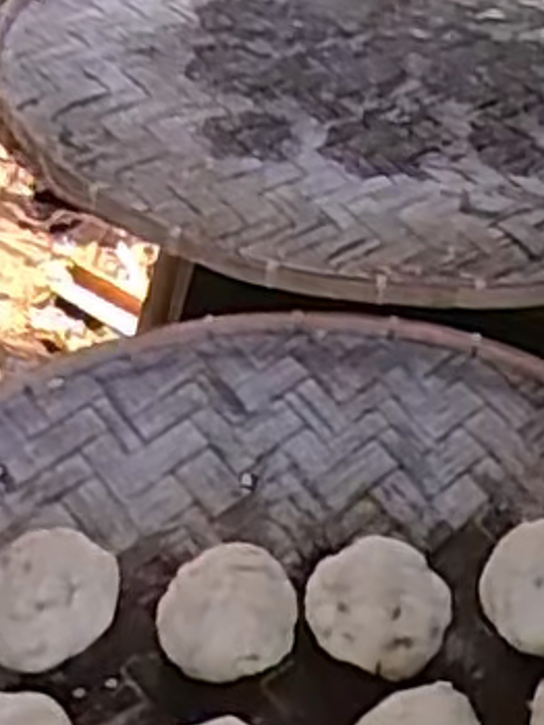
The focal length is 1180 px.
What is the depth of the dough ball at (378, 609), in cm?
70.1
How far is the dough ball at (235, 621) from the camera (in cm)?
69.5
